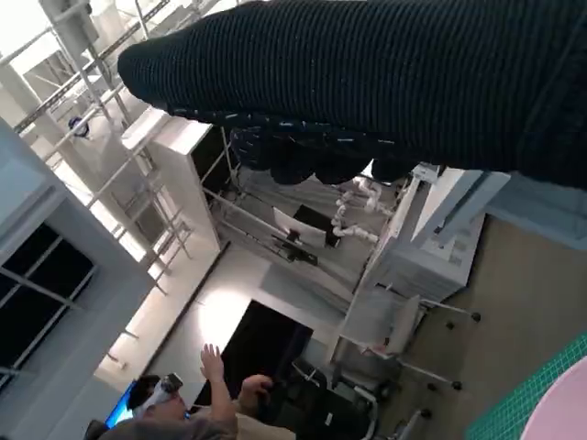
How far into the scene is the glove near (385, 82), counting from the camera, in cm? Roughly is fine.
7 cm
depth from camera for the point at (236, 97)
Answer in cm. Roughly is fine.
8 cm
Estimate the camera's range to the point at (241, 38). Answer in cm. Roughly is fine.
8 cm
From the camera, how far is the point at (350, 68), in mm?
69 mm
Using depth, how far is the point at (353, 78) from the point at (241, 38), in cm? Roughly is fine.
3 cm
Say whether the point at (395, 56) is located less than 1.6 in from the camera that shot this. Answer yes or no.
No
